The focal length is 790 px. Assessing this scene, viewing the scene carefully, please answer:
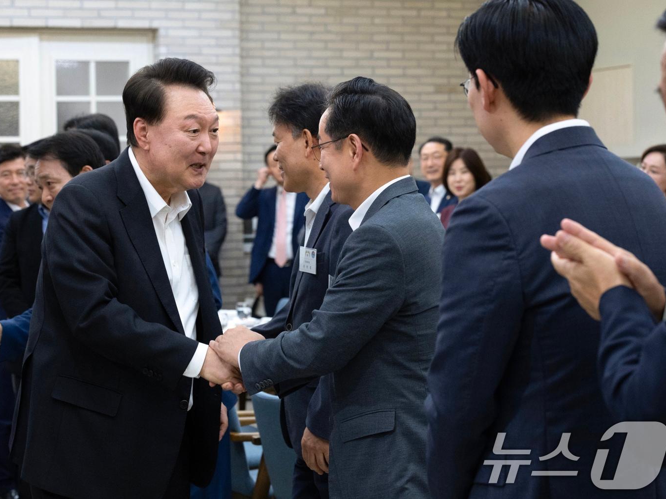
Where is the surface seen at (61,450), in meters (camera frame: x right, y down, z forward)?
(-0.68, 0.50, 1.98)

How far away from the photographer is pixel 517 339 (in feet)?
4.26

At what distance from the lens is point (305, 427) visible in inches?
91.3

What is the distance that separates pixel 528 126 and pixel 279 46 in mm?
7996

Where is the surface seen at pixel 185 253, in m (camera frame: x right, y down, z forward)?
(-0.42, 0.01, 2.28)

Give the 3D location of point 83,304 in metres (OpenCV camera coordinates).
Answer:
(-0.62, 0.14, 1.96)

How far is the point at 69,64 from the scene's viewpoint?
8319 millimetres

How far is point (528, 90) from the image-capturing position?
134 cm

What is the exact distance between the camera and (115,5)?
27.0 feet

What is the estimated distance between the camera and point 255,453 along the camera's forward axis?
388 centimetres

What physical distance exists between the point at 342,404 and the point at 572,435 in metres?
0.79

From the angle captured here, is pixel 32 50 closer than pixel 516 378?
No

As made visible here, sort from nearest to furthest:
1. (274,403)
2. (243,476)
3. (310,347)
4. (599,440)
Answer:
(599,440) < (310,347) < (274,403) < (243,476)

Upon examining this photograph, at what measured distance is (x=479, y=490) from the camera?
1.36m

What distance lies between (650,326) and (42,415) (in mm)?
1508

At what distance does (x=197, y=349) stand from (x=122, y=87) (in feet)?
23.0

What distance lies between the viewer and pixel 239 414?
156 inches

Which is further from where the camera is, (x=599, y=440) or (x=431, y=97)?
(x=431, y=97)

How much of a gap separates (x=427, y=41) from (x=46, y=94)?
14.5 ft

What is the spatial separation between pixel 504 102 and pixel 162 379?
1.14m

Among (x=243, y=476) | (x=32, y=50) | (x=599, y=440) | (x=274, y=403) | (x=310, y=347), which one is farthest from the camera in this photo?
(x=32, y=50)

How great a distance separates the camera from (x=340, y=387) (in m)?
1.98
